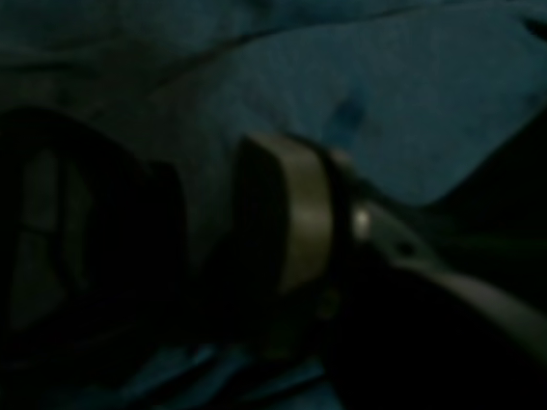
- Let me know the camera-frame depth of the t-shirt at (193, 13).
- 144 millimetres
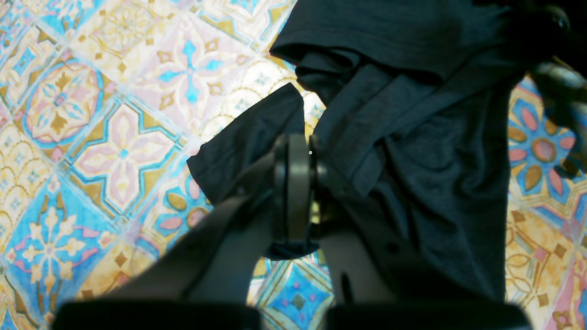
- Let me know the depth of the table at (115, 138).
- 209 millimetres
